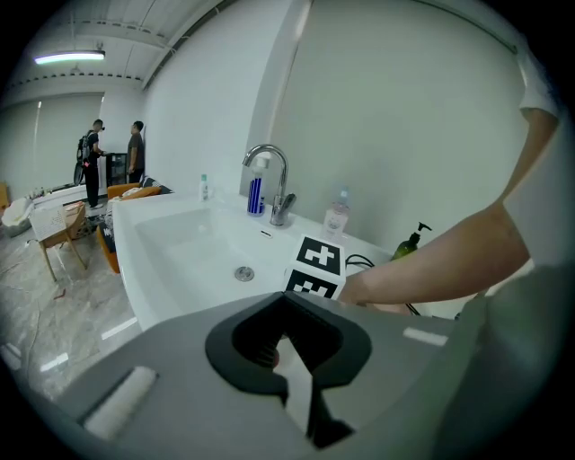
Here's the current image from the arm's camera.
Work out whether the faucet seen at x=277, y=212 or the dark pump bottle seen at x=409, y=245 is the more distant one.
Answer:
The farther one is the faucet.
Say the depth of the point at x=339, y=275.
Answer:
Around 13.7 centimetres.
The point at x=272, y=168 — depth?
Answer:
It's 69.5 centimetres away.
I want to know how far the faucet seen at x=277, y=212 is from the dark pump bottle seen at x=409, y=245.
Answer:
Roughly 41.5 centimetres.
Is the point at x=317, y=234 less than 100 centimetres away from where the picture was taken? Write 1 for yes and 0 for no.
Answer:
1
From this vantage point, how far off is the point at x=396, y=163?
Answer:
Maybe 44.3 centimetres.
